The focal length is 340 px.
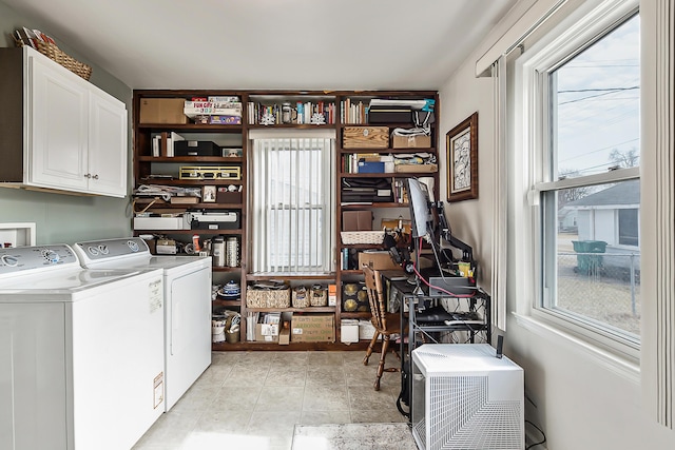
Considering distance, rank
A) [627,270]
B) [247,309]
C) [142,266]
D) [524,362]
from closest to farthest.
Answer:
[627,270] → [524,362] → [142,266] → [247,309]

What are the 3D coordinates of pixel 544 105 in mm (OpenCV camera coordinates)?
(1159, -666, 1917)

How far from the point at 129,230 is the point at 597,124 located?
146 inches

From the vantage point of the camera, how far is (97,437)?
1591 millimetres

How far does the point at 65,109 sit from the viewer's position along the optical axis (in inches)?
81.8

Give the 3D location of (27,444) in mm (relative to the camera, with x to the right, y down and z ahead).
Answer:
(-1330, 942, 1473)

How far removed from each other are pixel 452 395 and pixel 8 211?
8.98ft

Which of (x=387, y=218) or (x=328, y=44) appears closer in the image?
(x=328, y=44)

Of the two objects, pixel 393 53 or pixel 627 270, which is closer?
pixel 627 270

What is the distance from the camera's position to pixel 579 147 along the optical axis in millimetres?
1669

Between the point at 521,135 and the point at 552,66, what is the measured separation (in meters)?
0.37

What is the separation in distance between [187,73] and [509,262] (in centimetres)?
295

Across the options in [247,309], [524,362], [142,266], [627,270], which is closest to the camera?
[627,270]

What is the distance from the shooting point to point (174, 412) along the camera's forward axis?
229cm

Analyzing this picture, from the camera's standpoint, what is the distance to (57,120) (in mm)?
2021

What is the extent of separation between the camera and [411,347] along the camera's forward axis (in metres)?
2.09

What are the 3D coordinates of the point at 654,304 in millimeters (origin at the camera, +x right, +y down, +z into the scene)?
(974, 243, 1054)

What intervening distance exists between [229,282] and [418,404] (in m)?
2.27

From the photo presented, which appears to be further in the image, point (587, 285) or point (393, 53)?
point (393, 53)

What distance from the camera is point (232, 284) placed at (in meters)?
3.43

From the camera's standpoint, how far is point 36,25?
2.20m

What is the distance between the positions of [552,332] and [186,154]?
3310 mm

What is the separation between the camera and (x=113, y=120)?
2.57 meters
